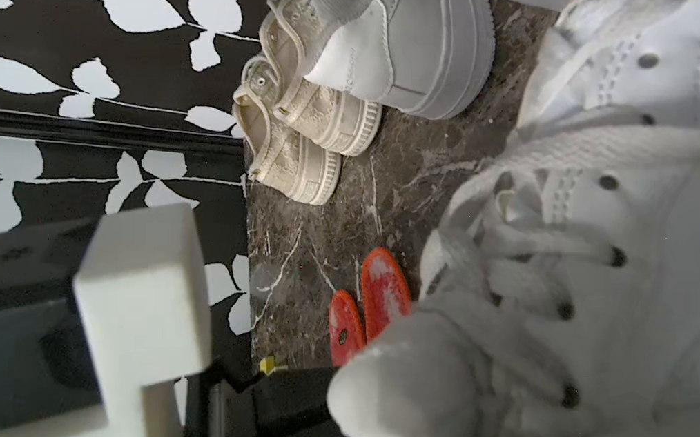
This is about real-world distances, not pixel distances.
spatial distance the spot at pixel column 172, row 109 to the spot at pixel column 407, row 48 = 70.2 cm
spatial distance the spot at pixel column 456, row 113 to the spot at pixel column 620, row 29 = 19.7 cm
spatial distance the spot at pixel column 685, row 270 to the spot at pixel column 387, row 126 = 32.7 cm
